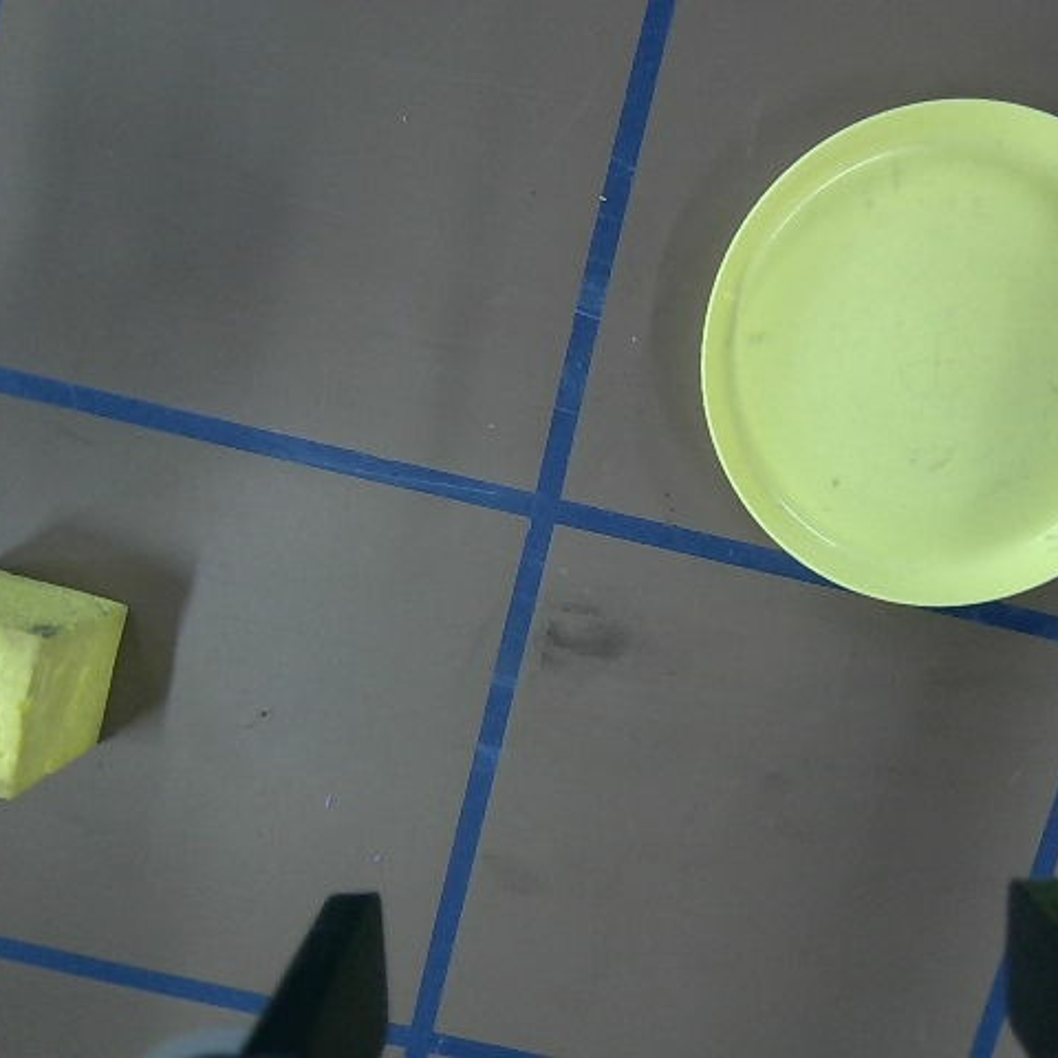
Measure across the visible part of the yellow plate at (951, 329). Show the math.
Real size ≈ 18.5 cm
Edge pixels: (952, 100), (952, 602)
Size in pixels = 602 - 100 = 502 px
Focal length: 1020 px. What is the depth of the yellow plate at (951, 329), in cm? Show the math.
Distance = focal length · real size / size in pixels = 1020 · 18.5 / 502 = 37.6 cm
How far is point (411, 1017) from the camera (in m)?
0.441
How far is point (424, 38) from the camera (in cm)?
37.5
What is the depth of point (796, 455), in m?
0.396
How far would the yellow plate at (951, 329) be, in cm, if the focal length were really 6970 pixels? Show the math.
Distance = focal length · real size / size in pixels = 6970 · 18.5 / 502 = 256.9 cm
